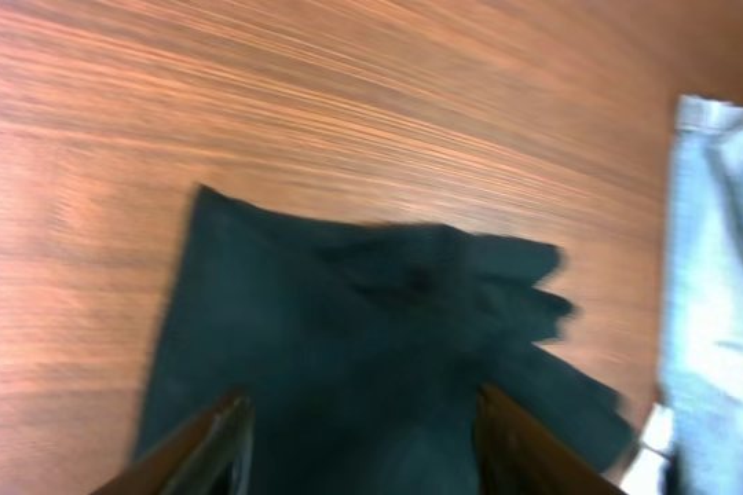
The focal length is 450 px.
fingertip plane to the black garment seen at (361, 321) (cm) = 13.5
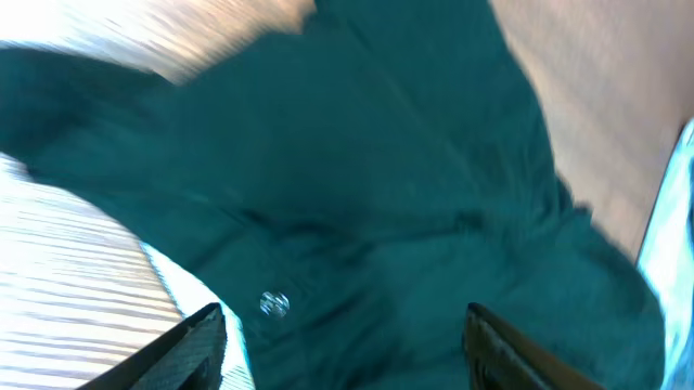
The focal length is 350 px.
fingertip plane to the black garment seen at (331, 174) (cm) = 14.7
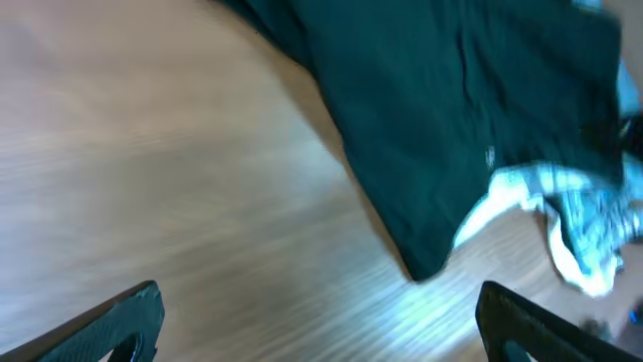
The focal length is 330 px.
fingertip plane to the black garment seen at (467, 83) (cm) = 31.3
